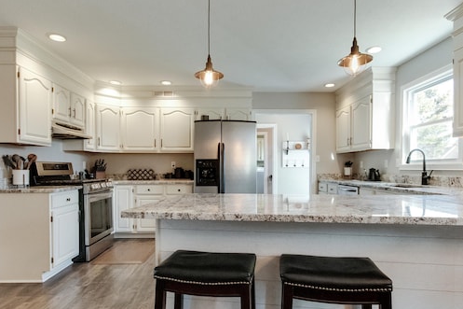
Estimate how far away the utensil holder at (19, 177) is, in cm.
277.1
